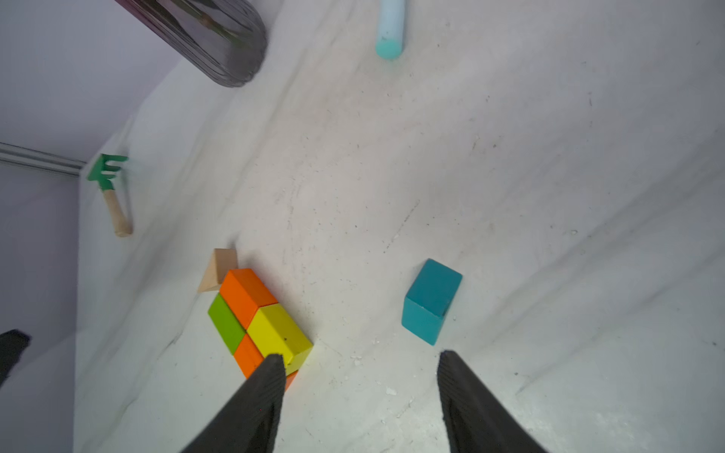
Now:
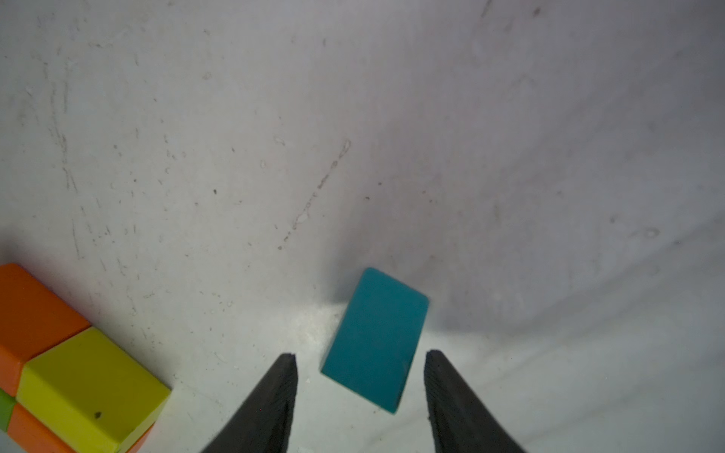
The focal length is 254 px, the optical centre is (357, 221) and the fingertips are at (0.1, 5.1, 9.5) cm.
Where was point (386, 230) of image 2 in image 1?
[437, 239]
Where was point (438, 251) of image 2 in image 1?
[464, 249]
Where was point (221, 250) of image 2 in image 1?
[354, 255]
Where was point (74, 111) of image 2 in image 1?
[300, 196]
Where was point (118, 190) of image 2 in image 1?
[311, 228]
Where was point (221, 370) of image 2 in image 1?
[344, 329]
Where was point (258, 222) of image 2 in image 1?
[374, 239]
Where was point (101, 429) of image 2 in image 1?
[287, 345]
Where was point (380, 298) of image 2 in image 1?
[435, 275]
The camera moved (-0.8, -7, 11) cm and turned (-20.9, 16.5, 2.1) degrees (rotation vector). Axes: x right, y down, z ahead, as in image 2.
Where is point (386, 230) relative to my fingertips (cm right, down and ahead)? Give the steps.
Match in image 1: (437, 239)
Lens distortion: small
Corrected for the turn = (437, 239) rotated by (20.9, -16.5, -2.1) degrees = (361, 143)
Parallax in y = 143 - 230 = -87 px
Pixels from centre = 143 - 221 = -78 px
Depth = (focal length · move down - pixels from centre · move ahead) / parallax = (254 · (-7) - (-78) · 11) / (-87) = (-1778 - (-858)) / (-87) = -920 / (-87) = 10.6 cm
Right of the camera = (x - centre x) · depth / focal length = (386 - 357) · 10.6 / 254 = 1.2 cm
Down from the camera = (y - centre y) · depth / focal length = (230 - 221) · 10.6 / 254 = 0.4 cm
Offset = (right, down, depth) - fingertips = (1.2, 0.4, 10.6) - (0.1, 5.1, 9.5) = (1.1, -4.7, 1.1) cm
Between the fingers? no
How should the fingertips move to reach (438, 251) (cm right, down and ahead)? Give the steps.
Match in image 1: (464, 249)
Lens distortion: small
Corrected for the turn = (464, 249) rotated by (20.9, -16.5, -2.1) degrees = (386, 153)
Parallax in y = 153 - 251 = -98 px
Pixels from centre = 153 - 221 = -68 px
Depth = (focal length · move down - pixels from centre · move ahead) / parallax = (254 · (-7) - (-68) · 11) / (-98) = (-1778 - (-748)) / (-98) = -1030 / (-98) = 10.5 cm
Right of the camera = (x - centre x) · depth / focal length = (438 - 357) · 10.5 / 254 = 3.3 cm
Down from the camera = (y - centre y) · depth / focal length = (251 - 221) · 10.5 / 254 = 1.2 cm
Offset = (right, down, depth) - fingertips = (3.3, 1.2, 10.5) - (0.1, 5.1, 9.5) = (3.2, -3.9, 1.0) cm
Between the fingers? no
